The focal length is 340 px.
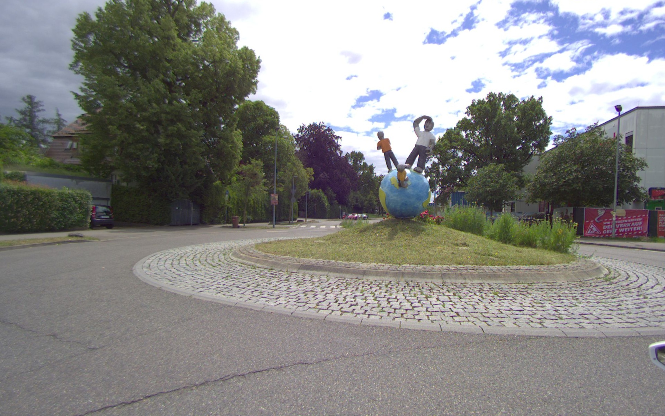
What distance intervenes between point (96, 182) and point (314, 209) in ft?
149

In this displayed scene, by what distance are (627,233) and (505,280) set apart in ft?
75.8

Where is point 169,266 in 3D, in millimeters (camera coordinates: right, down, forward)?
(-4022, 1298, 8306)

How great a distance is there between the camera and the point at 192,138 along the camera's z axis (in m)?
25.3

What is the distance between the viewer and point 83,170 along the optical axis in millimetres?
25425

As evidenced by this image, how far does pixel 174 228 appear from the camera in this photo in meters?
22.7

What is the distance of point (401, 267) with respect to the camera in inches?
273

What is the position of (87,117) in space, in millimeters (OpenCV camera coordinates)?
(-16514, -5999, 22785)

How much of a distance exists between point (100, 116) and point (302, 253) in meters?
24.0

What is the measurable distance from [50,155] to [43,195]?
816 inches

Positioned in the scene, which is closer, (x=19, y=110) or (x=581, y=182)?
(x=581, y=182)

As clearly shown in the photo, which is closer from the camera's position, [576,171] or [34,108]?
[576,171]

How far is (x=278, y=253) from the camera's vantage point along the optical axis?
29.5 feet

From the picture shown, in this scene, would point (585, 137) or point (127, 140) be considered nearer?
point (585, 137)

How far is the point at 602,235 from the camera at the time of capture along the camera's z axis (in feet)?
72.4

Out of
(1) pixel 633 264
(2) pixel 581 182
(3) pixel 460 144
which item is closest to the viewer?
(1) pixel 633 264

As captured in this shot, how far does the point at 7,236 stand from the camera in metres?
14.2

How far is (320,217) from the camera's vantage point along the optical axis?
64.3 meters

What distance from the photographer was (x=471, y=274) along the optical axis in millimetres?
6729

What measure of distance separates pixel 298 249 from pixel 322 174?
6531cm

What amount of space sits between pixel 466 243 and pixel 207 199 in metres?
25.0

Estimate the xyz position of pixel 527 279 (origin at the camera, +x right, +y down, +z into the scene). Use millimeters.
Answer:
(3837, 1322, 6793)

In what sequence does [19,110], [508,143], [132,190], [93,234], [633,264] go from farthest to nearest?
1. [19,110]
2. [508,143]
3. [132,190]
4. [93,234]
5. [633,264]
